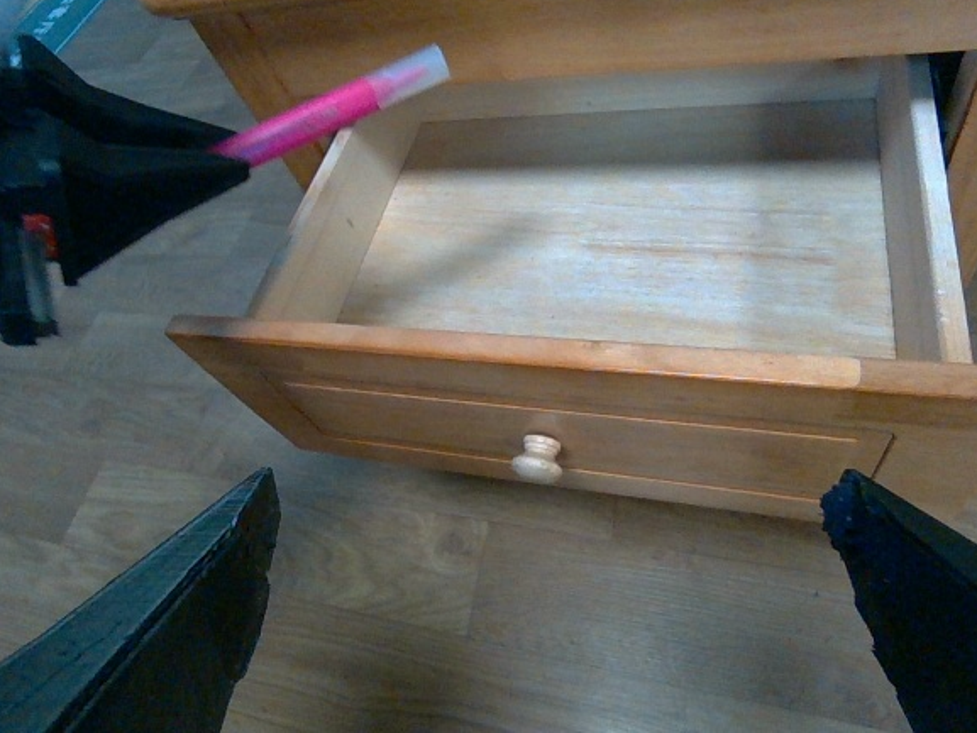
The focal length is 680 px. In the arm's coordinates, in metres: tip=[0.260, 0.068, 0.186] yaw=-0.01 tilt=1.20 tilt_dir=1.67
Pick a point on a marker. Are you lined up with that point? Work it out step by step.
Marker: pixel (334, 107)
Going straight down, the gripper lands: below the image
Offset right in the image ~ -0.093 m
Offset up in the image ~ 0.214 m
Image right, in the arm's axes = (cos(yaw), sin(yaw)) = (cos(-0.01), sin(-0.01)) = (1.000, -0.010)
Image up, in the arm's axes = (-sin(yaw), cos(yaw)) = (0.010, 1.000)
Move = offset right * image right + offset up * image up = -0.093 * (1.000, -0.010) + 0.214 * (0.010, 1.000) = (-0.091, 0.215) m
Target = tip + move = (0.260, 0.068) + (-0.091, 0.215) = (0.169, 0.283) m
Length of the move = sqrt((-0.091)**2 + 0.215**2) = 0.233 m
Lined up (within 0.02 m)? 0.233 >= 0.02, so no
